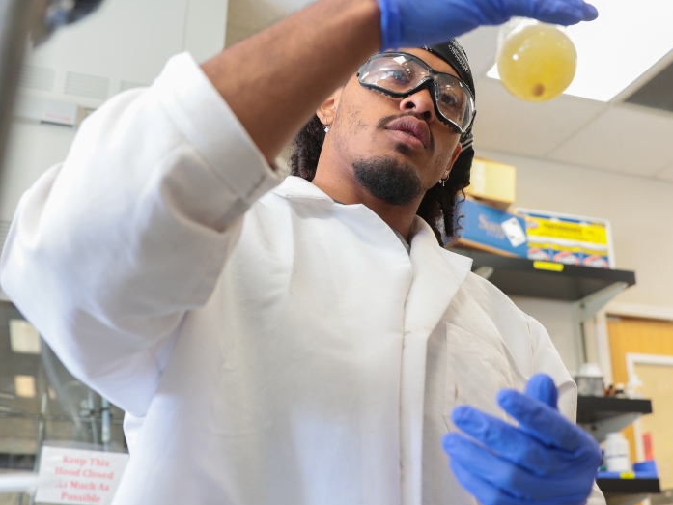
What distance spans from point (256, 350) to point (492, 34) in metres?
2.11

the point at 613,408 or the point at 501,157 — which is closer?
the point at 613,408

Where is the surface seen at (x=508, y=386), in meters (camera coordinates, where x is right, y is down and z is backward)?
(0.25, 0.19, -1.08)

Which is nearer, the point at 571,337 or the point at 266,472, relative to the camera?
the point at 266,472

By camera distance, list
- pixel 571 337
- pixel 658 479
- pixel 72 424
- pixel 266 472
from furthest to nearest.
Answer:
pixel 571 337 > pixel 658 479 > pixel 72 424 > pixel 266 472

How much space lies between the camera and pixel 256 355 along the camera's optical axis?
2.90 ft

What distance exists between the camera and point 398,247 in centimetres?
108

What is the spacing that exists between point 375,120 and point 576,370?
243 centimetres

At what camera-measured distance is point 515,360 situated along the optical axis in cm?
116

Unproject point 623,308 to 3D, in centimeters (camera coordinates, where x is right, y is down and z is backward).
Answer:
(133, 26, -343)

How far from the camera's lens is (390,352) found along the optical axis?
3.03 feet

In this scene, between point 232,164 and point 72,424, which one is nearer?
point 232,164

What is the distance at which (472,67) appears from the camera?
291 cm

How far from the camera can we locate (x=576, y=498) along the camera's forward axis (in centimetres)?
86

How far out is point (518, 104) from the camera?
318 centimetres

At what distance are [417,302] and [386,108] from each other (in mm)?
388

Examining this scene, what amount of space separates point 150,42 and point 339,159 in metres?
1.42

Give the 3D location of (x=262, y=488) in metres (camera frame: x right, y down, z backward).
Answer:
(-0.08, 0.26, -0.84)

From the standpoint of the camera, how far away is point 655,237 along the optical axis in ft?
12.1

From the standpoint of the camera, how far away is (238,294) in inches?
35.8

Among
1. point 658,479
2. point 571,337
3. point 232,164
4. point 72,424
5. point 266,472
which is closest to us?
point 232,164

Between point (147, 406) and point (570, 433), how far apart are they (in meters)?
0.48

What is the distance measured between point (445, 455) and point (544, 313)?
2.50 meters
